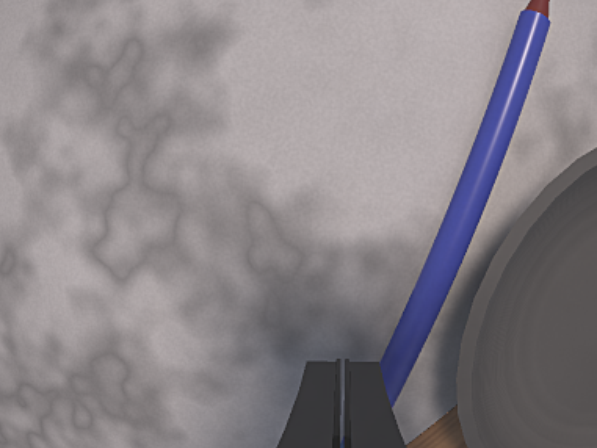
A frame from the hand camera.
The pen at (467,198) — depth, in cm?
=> Maybe 8.3 cm.
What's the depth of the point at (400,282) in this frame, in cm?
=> It's 9.3 cm away.
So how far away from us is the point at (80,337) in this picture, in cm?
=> I'd say 10.3 cm.
